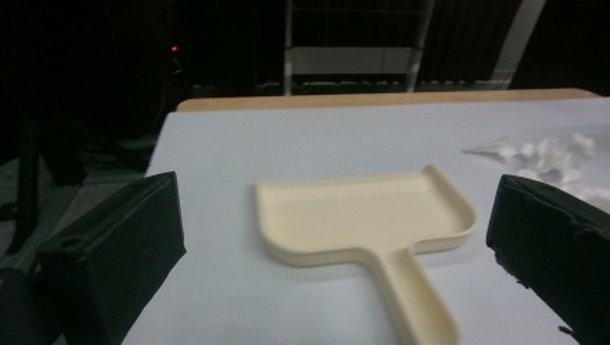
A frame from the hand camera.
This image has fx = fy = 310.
Input: Report the depth value at the dustpan located at (367,222). Measure in centimetres. Round it.
Output: around 26 centimeters
Input: Which is closer to where the photo was taken from, the spot at pixel (118,176) or the spot at pixel (446,181)?
Output: the spot at pixel (446,181)
Input: Does the gap between the lens and the spot at pixel (577,174) exceed 50 centimeters? Return a boolean.
Output: false
Input: What's the as-the-crow-flies distance from the spot at pixel (577,174) to the dustpan located at (367,222), in centimetres? Round it.
Output: around 25 centimeters
Input: Compute the norm of the vector from the spot at pixel (193,226) to the spot at pixel (383,72). Measure in centimetres. Round it.
Output: around 178 centimeters
